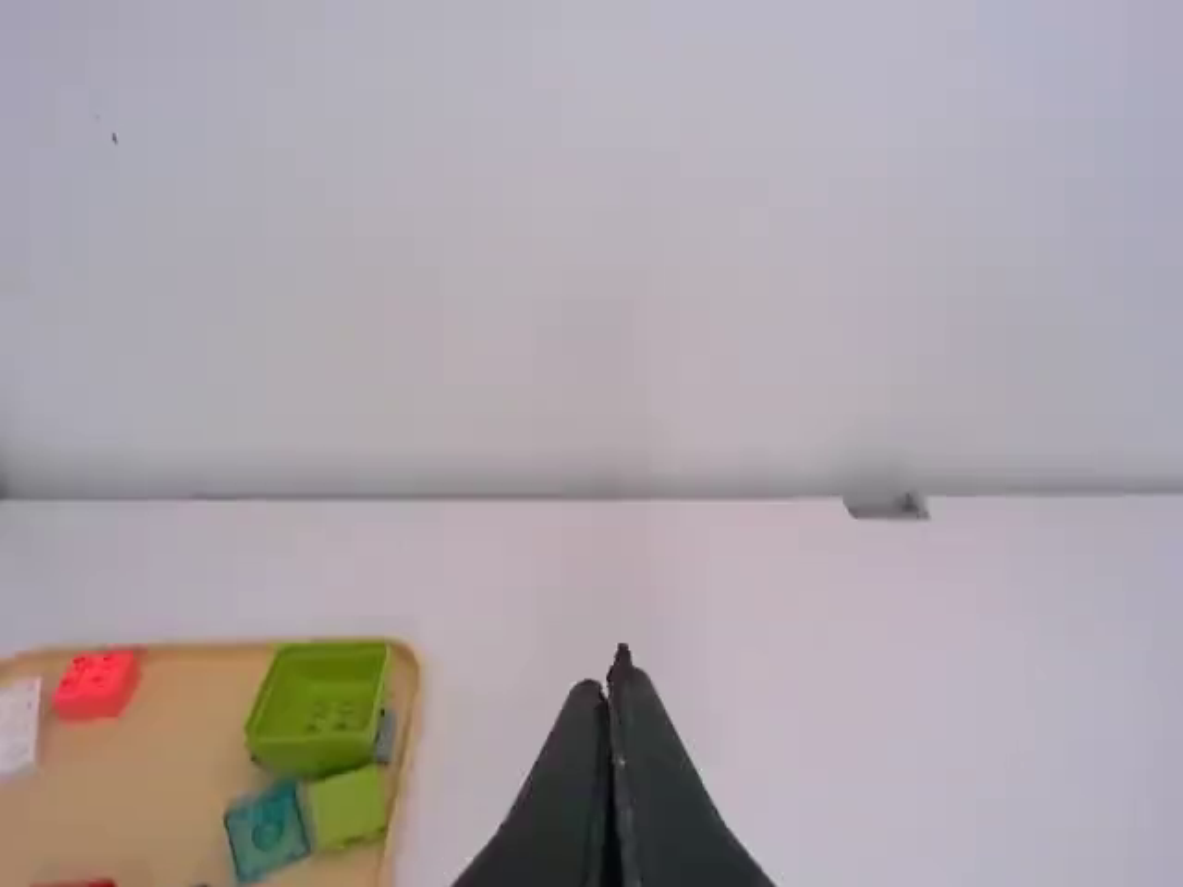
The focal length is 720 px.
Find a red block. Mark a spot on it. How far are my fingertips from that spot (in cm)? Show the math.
Where the fingertips would meet: at (611, 712), depth ≈ 9.5 cm
Red block: at (97, 684), depth ≈ 40.9 cm
Ahead = object depth − fingertip depth = 40.9 − 9.5 = 31.4 cm
Right of the fingertips ≈ -29.3 cm
Down from the fingertips ≈ 10.0 cm
Total distance = √(ahead² + right² + down²) = √(31.4² + (-29.3)² + 10.0²) = 44.1 cm
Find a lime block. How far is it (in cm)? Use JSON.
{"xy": [346, 808], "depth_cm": 34.7}
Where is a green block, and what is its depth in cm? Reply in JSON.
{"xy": [322, 706], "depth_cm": 38.9}
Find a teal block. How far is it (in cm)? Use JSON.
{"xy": [268, 828], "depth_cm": 34.4}
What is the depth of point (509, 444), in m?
0.611
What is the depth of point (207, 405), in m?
0.583
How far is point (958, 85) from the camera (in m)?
0.474
